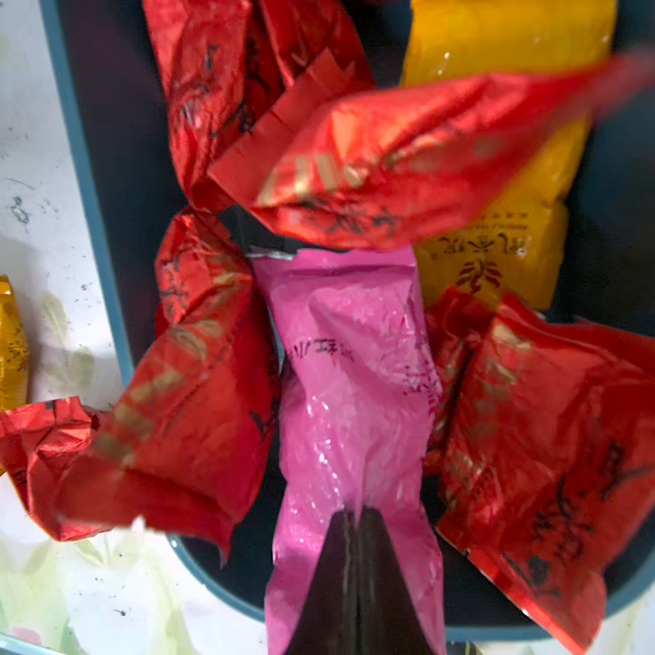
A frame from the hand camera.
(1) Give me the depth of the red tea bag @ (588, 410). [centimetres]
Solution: 9 centimetres
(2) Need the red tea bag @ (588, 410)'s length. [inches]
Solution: 3 inches
